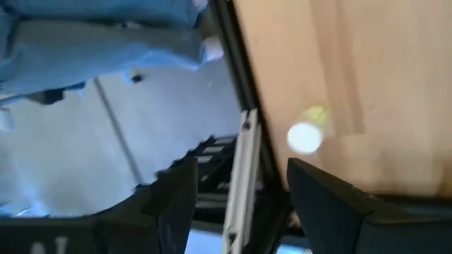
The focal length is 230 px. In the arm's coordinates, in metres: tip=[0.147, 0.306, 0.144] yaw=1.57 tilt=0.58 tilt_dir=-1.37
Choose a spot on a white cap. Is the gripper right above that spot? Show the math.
White cap: pixel (305, 135)
Spot straight below the gripper: (321, 86)
Offset right in the picture ~ 0.006 m (measured in the arm's xy plane; from this camera angle, the point appears left of the landing spot)
Offset up in the picture ~ -0.021 m
Picture right, in the arm's axes = (cos(yaw), sin(yaw)) = (cos(1.57), sin(1.57)) = (0.001, 1.000)
Picture up, in the arm's axes = (-sin(yaw), cos(yaw)) = (-1.000, 0.001)
Move = offset right * picture right + offset up * picture up = 0.006 * (0.001, 1.000) + (-0.021) * (-1.000, 0.001) = (0.021, 0.006) m
Target = tip + move = (0.147, 0.306) + (0.021, 0.006) = (0.168, 0.312) m
Distance to move = sqrt(0.021**2 + 0.006**2) = 0.022 m
Lined up (within 0.02 m)? 0.022 >= 0.02, so no
